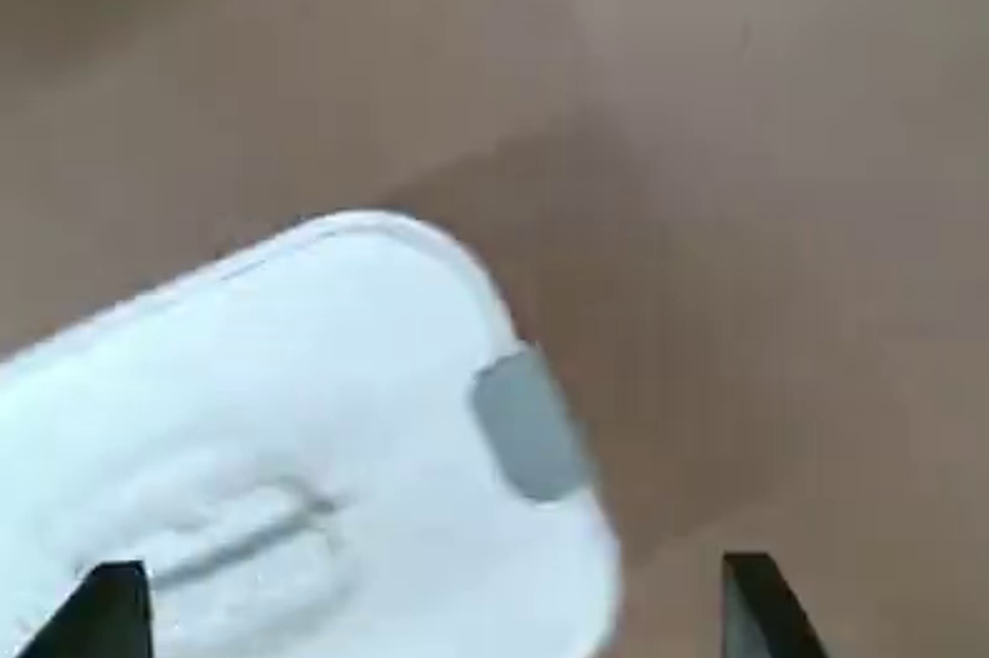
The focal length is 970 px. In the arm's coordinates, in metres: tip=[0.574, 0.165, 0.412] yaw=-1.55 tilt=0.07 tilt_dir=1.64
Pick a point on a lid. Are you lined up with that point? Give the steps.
Lid: pixel (234, 521)
Going straight down, the gripper lands at: (535, 237)
Offset right in the image ≈ -0.129 m
Offset up in the image ≈ -0.109 m
Image right, in the arm's axes = (cos(yaw), sin(yaw)) = (cos(-1.55), sin(-1.55)) = (0.021, -1.000)
Image up, in the arm's axes = (-sin(yaw), cos(yaw)) = (1.000, 0.021)
Move = offset right × image right + offset up × image up = -0.129 × (0.021, -1.000) + (-0.109) × (1.000, 0.021) = (-0.112, 0.127) m
Target = tip + move = (0.574, 0.165) + (-0.112, 0.127) = (0.462, 0.292) m
Distance to move = √((-0.112)² + 0.127²) = 0.169 m
Lined up (within 0.02 m)? 0.169 ≥ 0.02, so no
